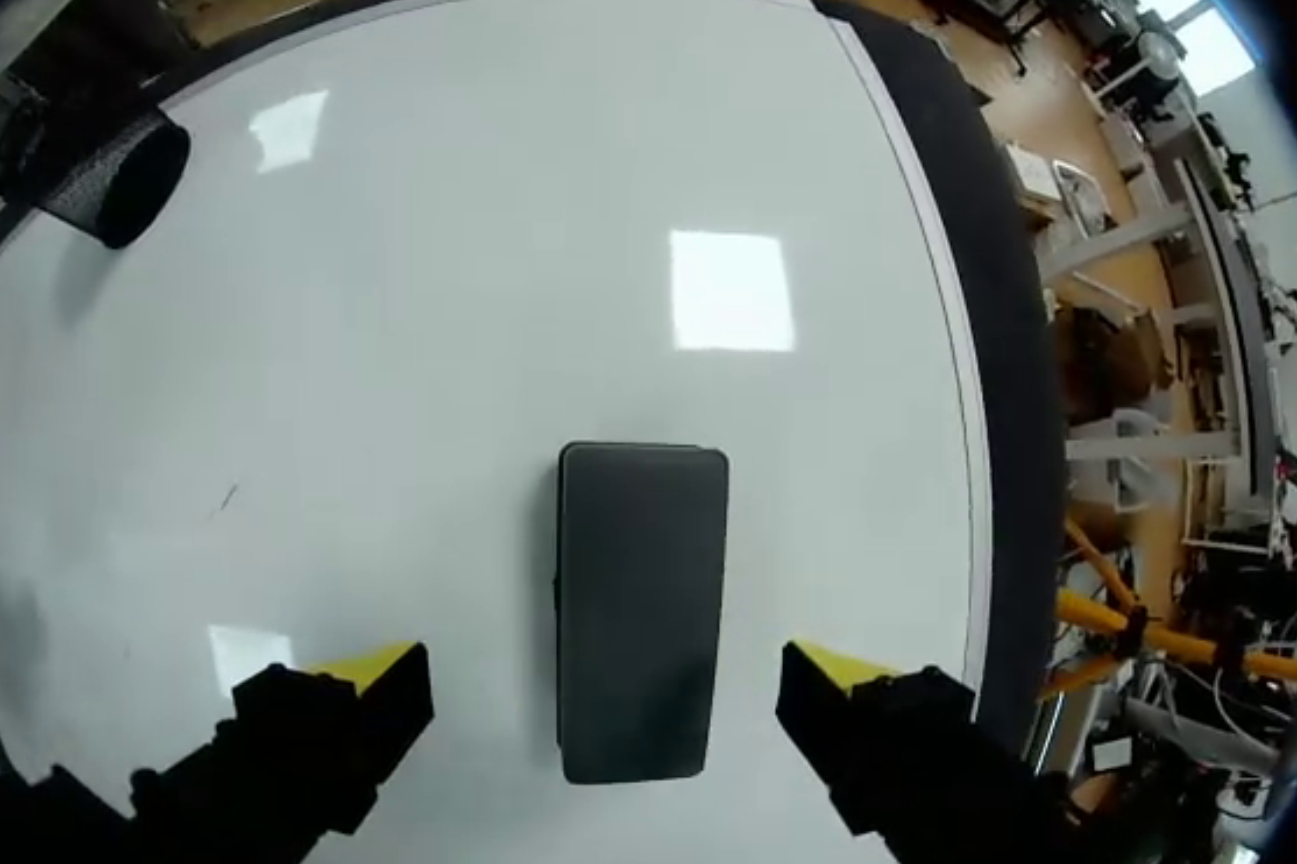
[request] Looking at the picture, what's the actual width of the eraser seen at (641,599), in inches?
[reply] 1.8 inches
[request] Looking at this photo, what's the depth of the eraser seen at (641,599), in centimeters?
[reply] 13.4 centimeters
